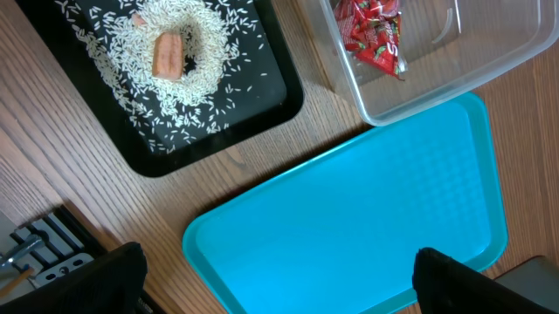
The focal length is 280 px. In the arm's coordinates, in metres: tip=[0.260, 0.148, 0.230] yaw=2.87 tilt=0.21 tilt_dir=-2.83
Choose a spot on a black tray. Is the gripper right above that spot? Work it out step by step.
Black tray: pixel (260, 112)
Going straight down, the gripper lands at: (243, 117)
Error right in the picture ≈ 0.018 m
Error up in the picture ≈ 0.005 m
Picture right, in the arm's axes = (cos(yaw), sin(yaw)) = (cos(2.87), sin(2.87)) = (-0.963, 0.268)
Picture up, in the arm's axes = (-sin(yaw), cos(yaw)) = (-0.268, -0.963)
Move = error right · picture right + error up · picture up = 0.018 · (-0.963, 0.268) + 0.005 · (-0.268, -0.963) = (-0.019, 0.000) m
Target = tip + move = (0.260, 0.148) + (-0.019, 0.000) = (0.241, 0.148) m
Distance to move = √((-0.019)² + 0.000²) = 0.019 m
Lined up (within 0.02 m)? 0.019 < 0.02, so yes
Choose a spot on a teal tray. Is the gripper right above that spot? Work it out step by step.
Teal tray: pixel (303, 249)
Going straight down, the gripper lands at: (243, 117)
Error right in the picture ≈ 0.074 m
Error up in the picture ≈ -0.185 m
Picture right, in the arm's axes = (cos(yaw), sin(yaw)) = (cos(2.87), sin(2.87)) = (-0.963, 0.268)
Picture up, in the arm's axes = (-sin(yaw), cos(yaw)) = (-0.268, -0.963)
Move = error right · picture right + error up · picture up = 0.074 · (-0.963, 0.268) + (-0.185) · (-0.268, -0.963) = (-0.022, 0.198) m
Target = tip + move = (0.260, 0.148) + (-0.022, 0.198) = (0.238, 0.346) m
Distance to move = √((-0.022)² + 0.198²) = 0.199 m
Lined up (within 0.02 m)? 0.199 ≥ 0.02, so no
